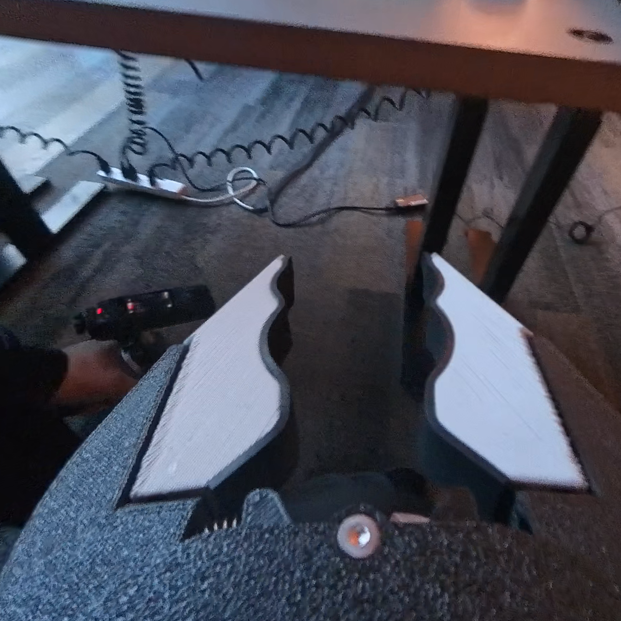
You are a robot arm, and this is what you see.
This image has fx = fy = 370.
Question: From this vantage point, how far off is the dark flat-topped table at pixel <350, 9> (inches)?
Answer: 11.0 inches.

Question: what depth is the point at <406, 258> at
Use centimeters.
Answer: 102.5 centimeters.

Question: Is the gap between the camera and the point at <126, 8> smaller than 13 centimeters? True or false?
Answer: False.

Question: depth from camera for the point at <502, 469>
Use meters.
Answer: 0.061 meters.

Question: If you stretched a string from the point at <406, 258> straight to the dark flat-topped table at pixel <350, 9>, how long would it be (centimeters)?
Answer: 78.8 centimeters.

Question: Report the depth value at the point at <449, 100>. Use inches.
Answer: 66.7 inches.

